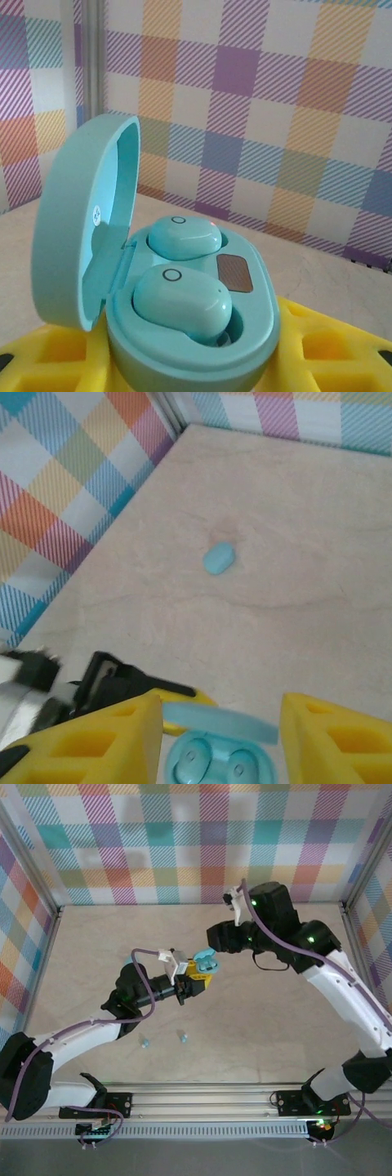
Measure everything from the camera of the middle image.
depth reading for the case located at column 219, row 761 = 6.2 in
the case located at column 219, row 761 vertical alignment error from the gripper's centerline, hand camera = 2.9 in down
